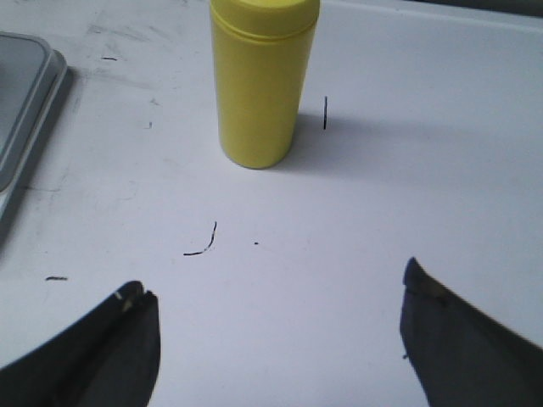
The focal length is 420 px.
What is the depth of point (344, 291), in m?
0.31
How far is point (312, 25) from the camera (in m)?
0.23
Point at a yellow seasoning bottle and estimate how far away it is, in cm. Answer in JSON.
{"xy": [263, 37], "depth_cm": 22.0}
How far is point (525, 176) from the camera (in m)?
0.37
